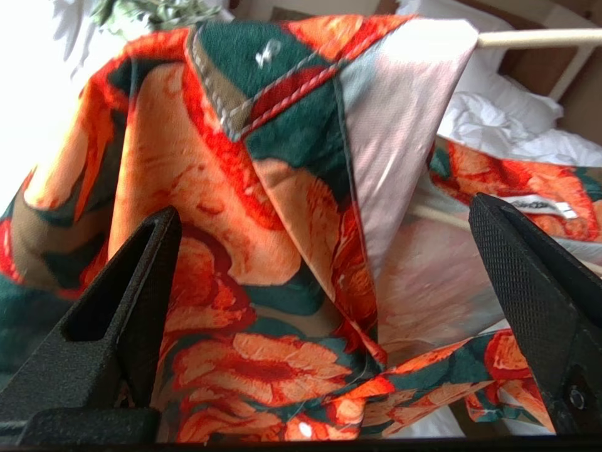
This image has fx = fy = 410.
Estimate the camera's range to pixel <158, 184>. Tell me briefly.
11.8 cm from the camera.
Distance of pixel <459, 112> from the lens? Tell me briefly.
It's about 163.6 cm away.
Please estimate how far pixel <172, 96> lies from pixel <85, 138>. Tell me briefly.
Roughly 2.6 cm in a straight line.
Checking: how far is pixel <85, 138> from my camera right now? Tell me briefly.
Estimated at 10.6 cm.
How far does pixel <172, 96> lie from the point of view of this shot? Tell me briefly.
Roughly 10.8 cm.
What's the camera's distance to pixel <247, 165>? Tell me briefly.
Roughly 11.9 cm from the viewpoint.
